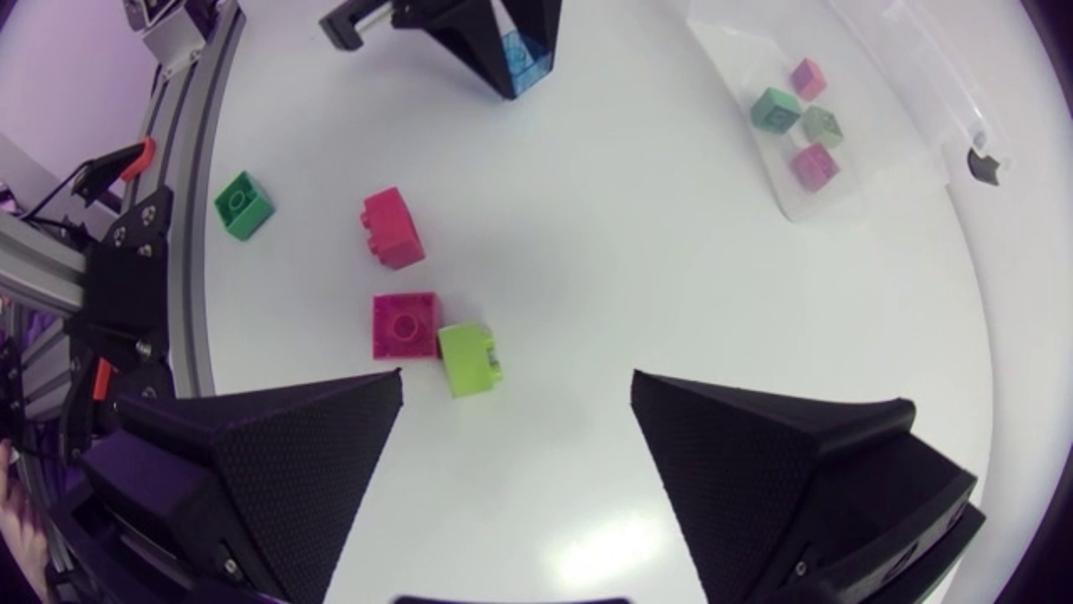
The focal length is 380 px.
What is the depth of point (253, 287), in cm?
19.8
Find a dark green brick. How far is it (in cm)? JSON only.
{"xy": [243, 202], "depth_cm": 19.2}
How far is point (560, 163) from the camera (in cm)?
22.9
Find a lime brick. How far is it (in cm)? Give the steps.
Location: (466, 356)
Edge pixels: (462, 324), (477, 393)
Size in pixels = √((477 − 462)² + (393 − 324)²) = 71 px
Actual size ≈ 3.1 cm
Depth = focal length × actual size / size in pixels = 380 × 3.1 / 71 = 16.6 cm
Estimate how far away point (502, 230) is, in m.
0.215
